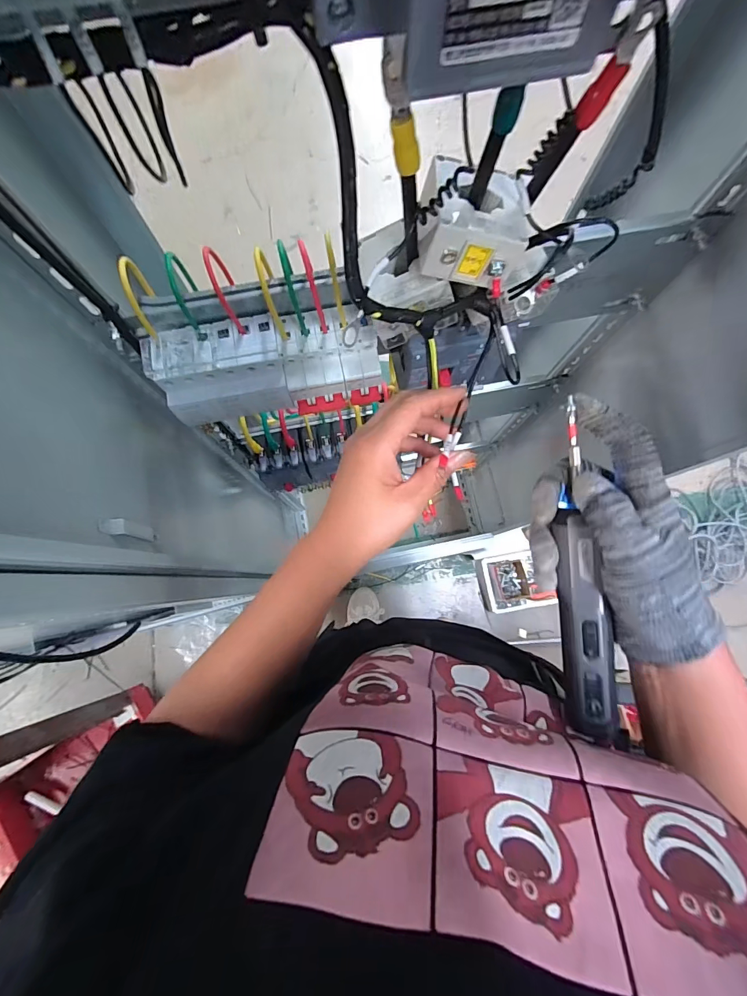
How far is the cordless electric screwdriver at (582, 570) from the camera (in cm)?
26.5
